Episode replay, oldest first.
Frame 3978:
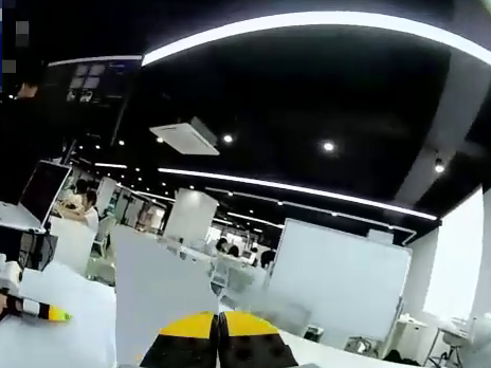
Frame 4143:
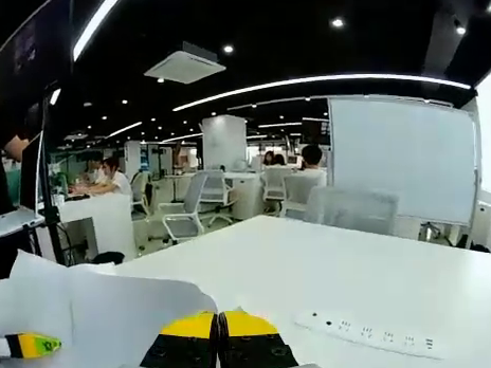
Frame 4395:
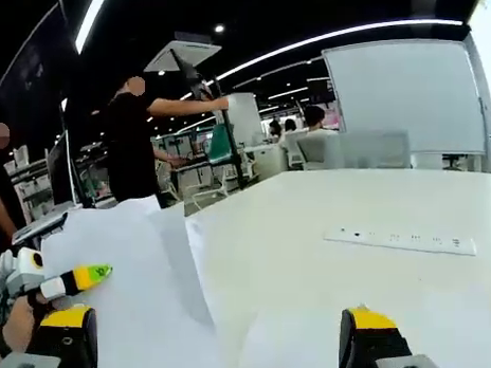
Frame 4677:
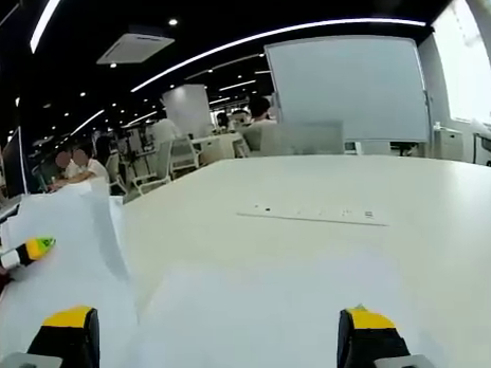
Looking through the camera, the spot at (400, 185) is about 47 cm away.
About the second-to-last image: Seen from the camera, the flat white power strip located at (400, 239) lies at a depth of 31 cm.
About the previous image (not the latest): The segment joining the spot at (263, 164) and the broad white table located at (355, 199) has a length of 302 cm.
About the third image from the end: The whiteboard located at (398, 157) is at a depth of 91 cm.
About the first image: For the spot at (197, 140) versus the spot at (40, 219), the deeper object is the spot at (197, 140).
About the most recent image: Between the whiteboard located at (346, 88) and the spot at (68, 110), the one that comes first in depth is the whiteboard located at (346, 88).
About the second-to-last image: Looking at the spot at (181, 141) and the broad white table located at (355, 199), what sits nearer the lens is the broad white table located at (355, 199).
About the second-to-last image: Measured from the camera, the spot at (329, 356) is 15 cm away.
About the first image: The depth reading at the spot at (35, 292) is 23 cm.
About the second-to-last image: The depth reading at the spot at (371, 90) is 93 cm.
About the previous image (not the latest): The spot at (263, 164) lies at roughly 354 cm from the camera.
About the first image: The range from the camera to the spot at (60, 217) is 159 cm.
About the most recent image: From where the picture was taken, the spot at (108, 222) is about 26 cm away.
